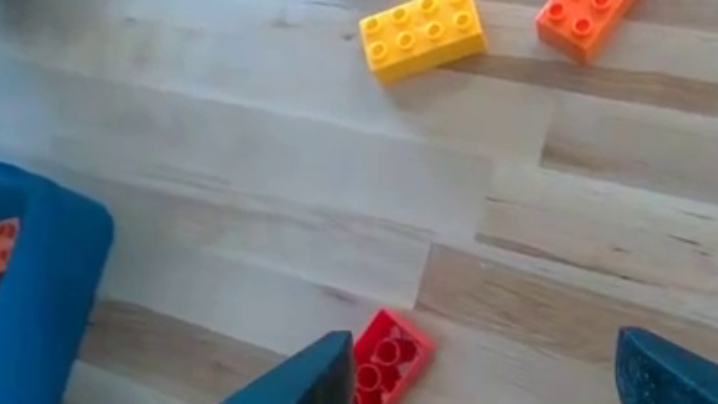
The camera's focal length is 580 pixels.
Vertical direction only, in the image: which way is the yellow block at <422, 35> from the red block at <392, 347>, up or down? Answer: up
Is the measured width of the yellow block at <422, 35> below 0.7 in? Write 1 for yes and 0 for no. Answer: 0
